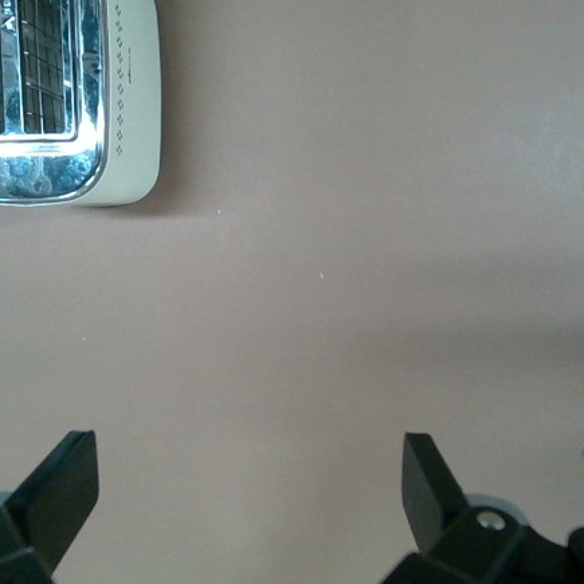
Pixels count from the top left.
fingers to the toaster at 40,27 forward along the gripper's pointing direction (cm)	30.0
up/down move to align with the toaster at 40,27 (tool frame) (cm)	24.3 up
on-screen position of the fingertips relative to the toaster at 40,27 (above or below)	below
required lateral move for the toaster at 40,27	left
